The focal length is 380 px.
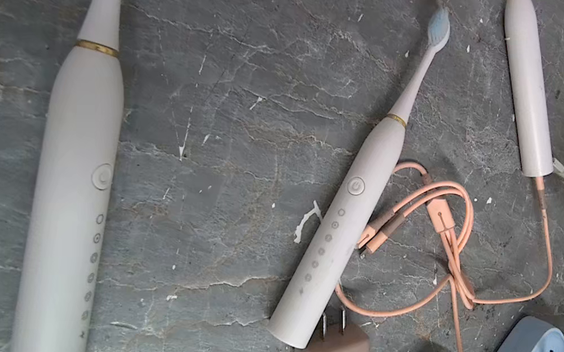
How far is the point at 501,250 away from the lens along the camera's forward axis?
11.38 inches

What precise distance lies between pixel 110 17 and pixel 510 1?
0.844 ft

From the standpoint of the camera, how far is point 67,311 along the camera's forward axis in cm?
17.9

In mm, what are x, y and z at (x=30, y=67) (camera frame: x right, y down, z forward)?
(-97, -41, 187)

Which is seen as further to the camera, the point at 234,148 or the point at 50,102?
the point at 234,148

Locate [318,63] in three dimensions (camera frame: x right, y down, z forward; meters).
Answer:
(0.023, -0.062, 0.224)

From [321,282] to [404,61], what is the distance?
0.14m

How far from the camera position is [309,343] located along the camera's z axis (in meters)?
0.22

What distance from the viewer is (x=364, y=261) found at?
0.806ft

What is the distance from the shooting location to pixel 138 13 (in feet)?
0.65

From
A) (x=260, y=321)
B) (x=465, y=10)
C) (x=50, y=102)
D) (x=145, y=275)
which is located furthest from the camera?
(x=465, y=10)

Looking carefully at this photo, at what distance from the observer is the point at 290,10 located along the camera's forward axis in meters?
0.22

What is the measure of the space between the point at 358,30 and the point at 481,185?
150 mm

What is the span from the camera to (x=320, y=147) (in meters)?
0.23

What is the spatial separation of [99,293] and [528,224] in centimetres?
31.7

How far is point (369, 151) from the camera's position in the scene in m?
0.22

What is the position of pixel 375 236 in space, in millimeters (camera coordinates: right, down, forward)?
(62, 37, 240)

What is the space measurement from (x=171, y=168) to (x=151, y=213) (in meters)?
0.02

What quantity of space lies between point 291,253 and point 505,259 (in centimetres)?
19.7

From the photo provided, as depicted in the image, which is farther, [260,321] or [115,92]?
[260,321]

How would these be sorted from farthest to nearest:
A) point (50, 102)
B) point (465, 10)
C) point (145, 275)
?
point (465, 10), point (145, 275), point (50, 102)

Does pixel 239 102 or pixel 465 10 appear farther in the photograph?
pixel 465 10

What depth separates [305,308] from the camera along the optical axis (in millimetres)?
209
